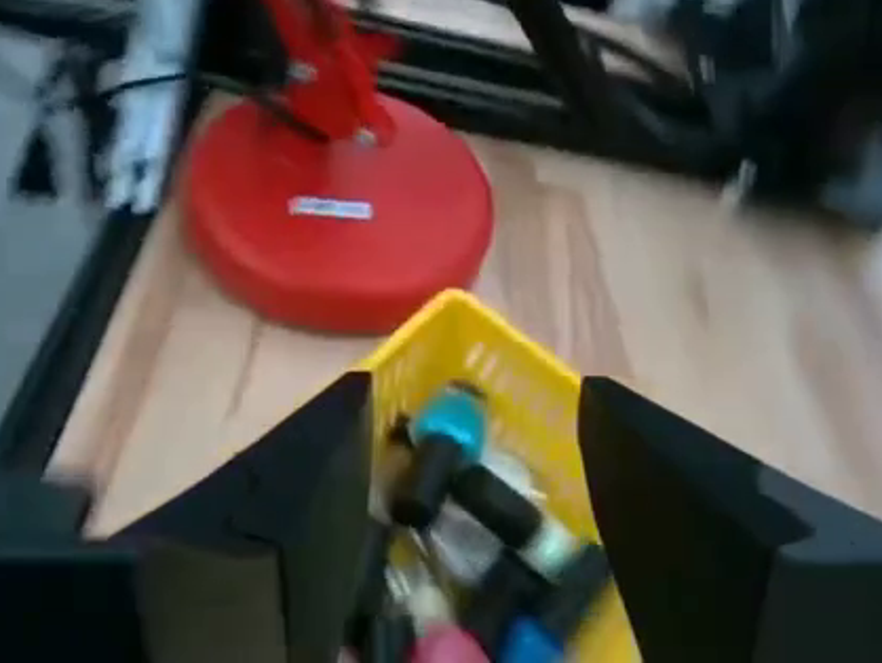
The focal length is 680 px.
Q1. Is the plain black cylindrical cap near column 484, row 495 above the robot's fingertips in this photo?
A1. no

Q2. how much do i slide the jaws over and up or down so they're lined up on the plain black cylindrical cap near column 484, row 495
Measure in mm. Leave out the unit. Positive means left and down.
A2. [-13, +82]

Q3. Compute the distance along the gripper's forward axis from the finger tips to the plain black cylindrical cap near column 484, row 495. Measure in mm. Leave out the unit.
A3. 83

